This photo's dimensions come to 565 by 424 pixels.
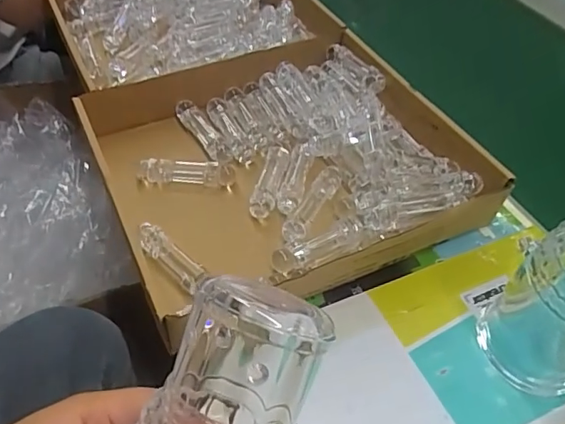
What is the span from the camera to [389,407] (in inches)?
14.21

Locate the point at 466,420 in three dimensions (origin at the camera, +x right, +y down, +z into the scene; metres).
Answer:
(0.128, 0.146, 0.363)

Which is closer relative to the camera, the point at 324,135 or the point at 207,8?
the point at 324,135

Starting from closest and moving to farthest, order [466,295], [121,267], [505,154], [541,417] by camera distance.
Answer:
[541,417]
[466,295]
[121,267]
[505,154]

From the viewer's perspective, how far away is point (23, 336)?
46.7cm

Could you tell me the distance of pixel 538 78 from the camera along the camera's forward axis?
855mm

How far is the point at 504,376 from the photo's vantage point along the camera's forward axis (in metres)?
0.386

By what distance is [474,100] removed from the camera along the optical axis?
0.918 m

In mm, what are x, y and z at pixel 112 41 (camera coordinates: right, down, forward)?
(-213, -214, 624)

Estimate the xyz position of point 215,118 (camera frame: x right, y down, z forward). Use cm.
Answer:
(-7.2, -10.0, 53.5)

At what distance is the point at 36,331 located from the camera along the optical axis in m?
0.470

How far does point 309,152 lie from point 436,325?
0.196 meters

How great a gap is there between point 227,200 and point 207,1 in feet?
0.948

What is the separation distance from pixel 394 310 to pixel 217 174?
201 millimetres

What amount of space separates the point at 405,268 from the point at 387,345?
80 mm

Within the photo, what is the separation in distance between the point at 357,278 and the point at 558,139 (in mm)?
628

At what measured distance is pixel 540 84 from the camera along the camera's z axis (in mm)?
857

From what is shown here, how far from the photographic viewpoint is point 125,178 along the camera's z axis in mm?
473

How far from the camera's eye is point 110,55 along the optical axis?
60.4 centimetres

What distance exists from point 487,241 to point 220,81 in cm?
30.9

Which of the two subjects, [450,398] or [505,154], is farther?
[505,154]

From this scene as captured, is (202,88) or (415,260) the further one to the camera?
(202,88)

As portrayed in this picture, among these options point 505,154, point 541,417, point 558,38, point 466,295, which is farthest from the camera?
point 505,154
